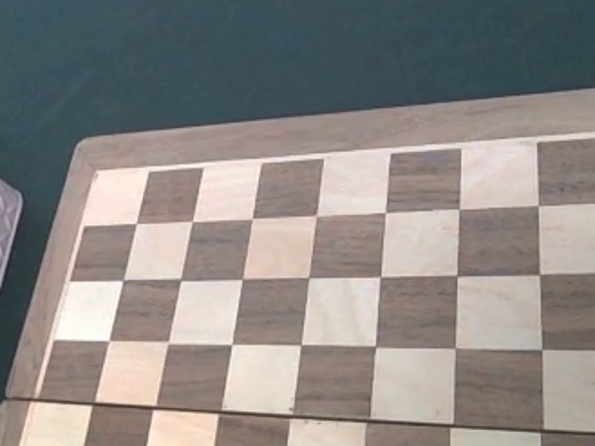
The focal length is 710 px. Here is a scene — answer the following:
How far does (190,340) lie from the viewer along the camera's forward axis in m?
0.302

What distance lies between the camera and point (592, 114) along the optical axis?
0.961ft

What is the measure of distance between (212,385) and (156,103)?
0.188m

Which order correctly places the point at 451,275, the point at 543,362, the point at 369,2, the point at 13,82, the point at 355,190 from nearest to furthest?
the point at 543,362, the point at 451,275, the point at 355,190, the point at 369,2, the point at 13,82

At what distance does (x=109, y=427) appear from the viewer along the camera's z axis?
0.969 ft

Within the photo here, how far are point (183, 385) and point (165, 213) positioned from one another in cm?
8.8

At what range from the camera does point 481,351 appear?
261mm

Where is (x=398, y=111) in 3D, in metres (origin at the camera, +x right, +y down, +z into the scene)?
(0.046, -0.050, 0.325)

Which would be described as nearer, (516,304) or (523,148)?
(516,304)

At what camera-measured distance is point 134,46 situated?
17.40 inches

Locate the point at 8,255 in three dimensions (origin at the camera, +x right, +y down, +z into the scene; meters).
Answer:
(-0.162, 0.018, 0.391)

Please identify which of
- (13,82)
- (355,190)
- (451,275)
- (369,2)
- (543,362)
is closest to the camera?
(543,362)

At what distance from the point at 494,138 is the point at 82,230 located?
0.201 m

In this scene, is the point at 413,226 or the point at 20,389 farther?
the point at 20,389

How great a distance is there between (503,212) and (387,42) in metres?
0.133

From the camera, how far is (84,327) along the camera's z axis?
12.73 inches

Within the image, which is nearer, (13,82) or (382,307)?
(382,307)

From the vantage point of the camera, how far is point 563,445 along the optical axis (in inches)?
9.36

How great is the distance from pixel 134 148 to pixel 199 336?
0.383 ft

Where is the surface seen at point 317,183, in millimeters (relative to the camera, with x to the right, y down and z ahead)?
(9, -17, 320)

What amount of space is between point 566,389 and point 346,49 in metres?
0.215

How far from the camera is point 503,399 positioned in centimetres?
25.1

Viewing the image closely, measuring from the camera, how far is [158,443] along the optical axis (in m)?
0.285
